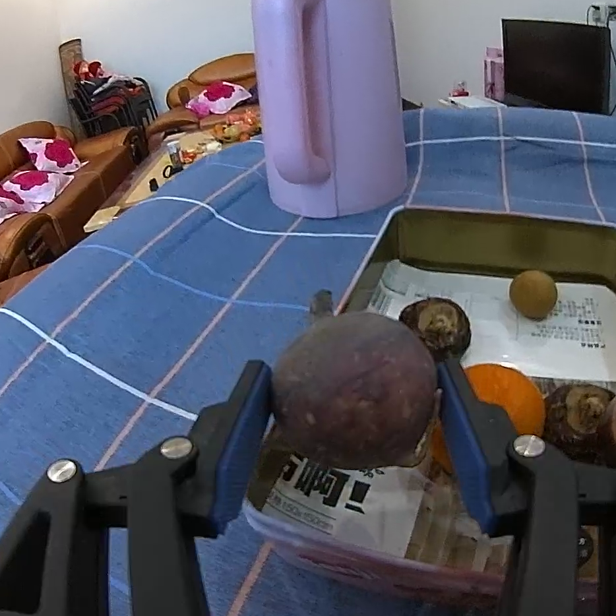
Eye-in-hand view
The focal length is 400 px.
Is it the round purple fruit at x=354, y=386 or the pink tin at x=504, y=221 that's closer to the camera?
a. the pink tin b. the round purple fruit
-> b
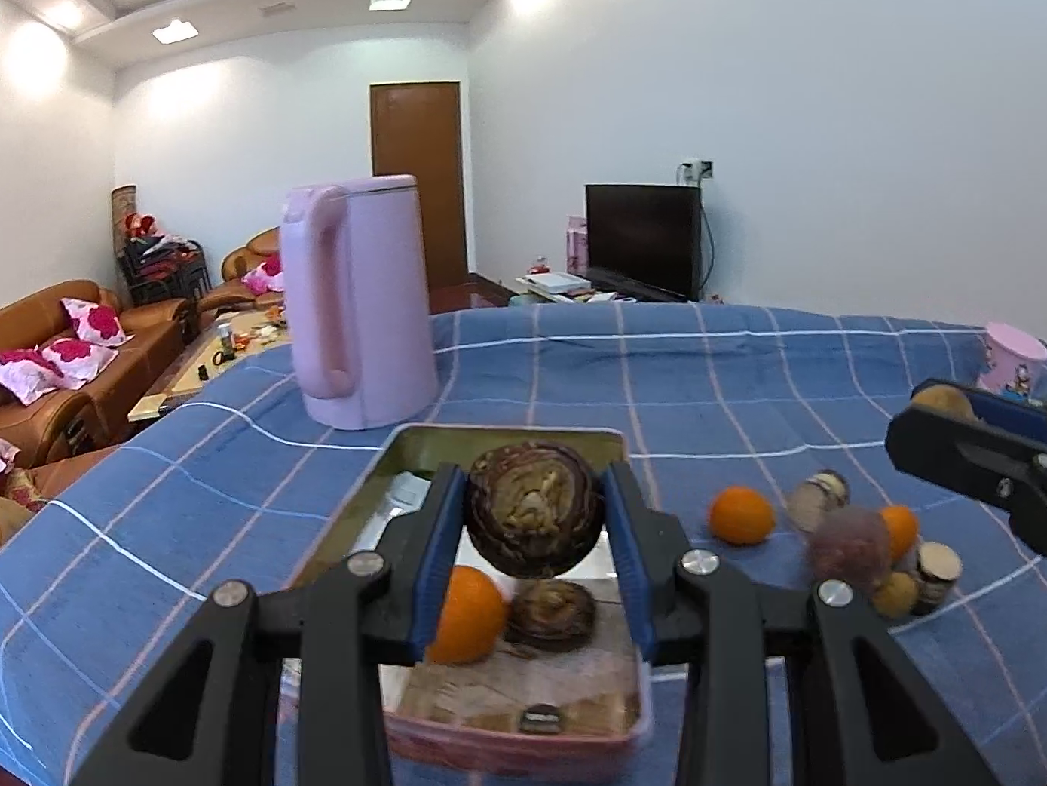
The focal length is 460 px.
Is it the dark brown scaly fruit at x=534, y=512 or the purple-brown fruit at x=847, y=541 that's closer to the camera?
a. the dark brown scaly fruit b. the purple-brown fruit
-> a
